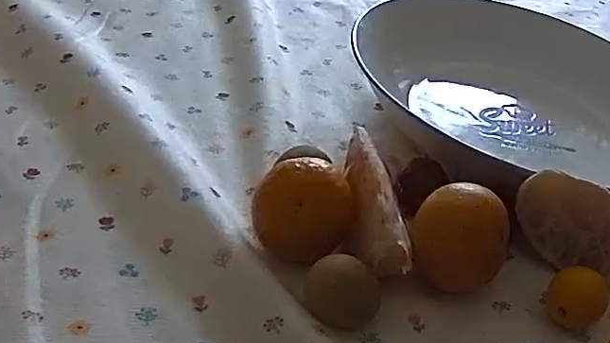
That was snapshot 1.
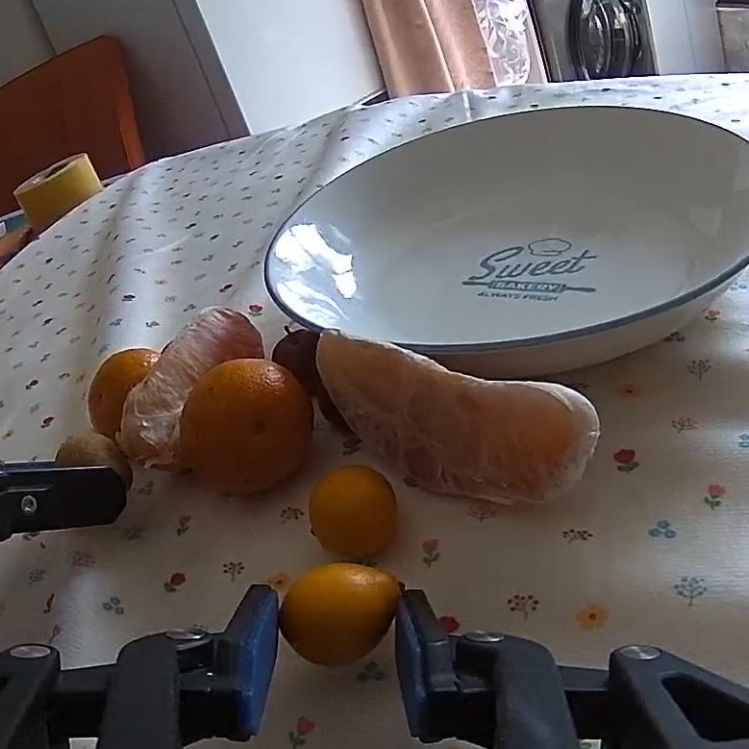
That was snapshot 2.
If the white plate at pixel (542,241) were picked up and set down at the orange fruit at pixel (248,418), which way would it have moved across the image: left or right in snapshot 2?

left

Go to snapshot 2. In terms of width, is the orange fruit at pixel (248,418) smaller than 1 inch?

no

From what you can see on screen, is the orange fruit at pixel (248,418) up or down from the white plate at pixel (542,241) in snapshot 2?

down

